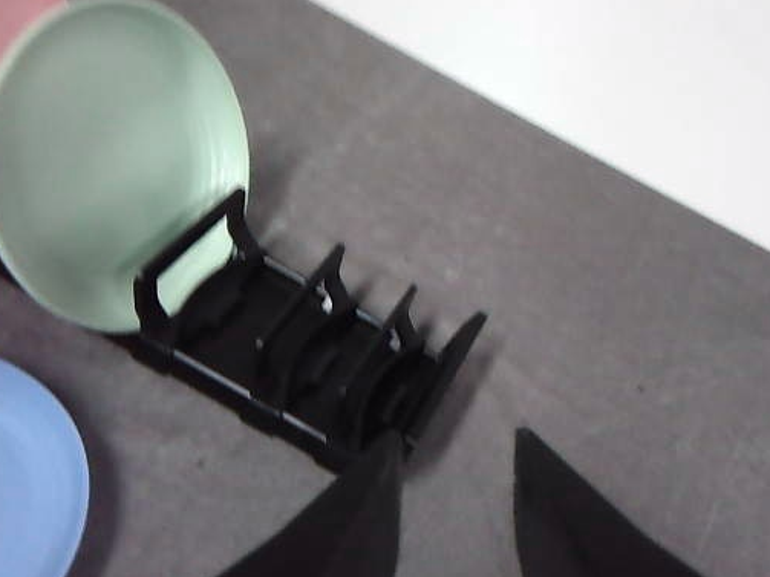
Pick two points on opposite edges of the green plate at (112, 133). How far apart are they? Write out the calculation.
Physical size ≈ 18.3 cm
Opposite edges: (10, 270), (194, 31)
Size in the image = sqrt((194 - 10)^2 + (270 - 31)^2) = 302 px
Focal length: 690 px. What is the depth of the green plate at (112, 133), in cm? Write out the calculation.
Distance from the camera = focal length * physical size / size in the image = 690 * 18.3 / 302 = 41.8 cm
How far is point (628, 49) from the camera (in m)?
0.705
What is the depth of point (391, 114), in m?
0.704
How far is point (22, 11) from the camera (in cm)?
46.7
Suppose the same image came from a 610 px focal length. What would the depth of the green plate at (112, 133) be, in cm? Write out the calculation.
Distance from the camera = focal length * physical size / size in the image = 610 * 18.3 / 302 = 37.0 cm
